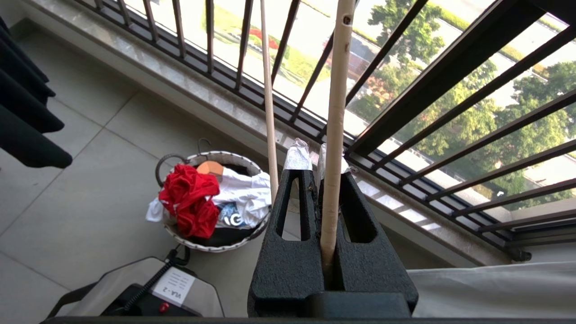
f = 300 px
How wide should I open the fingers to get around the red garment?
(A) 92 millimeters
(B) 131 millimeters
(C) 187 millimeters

C

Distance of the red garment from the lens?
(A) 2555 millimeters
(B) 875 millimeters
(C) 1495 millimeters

B

